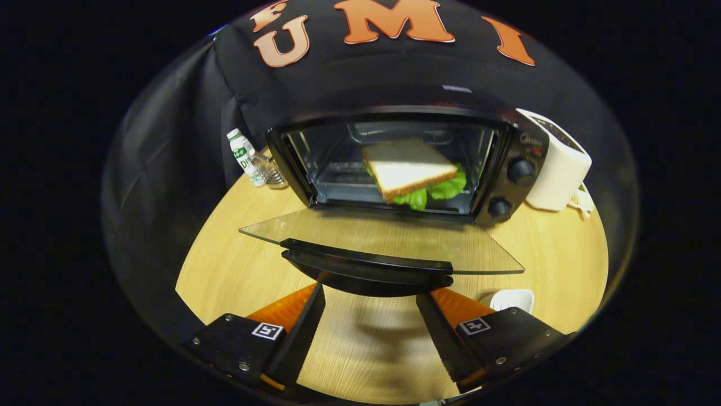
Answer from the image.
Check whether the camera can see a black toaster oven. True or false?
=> True
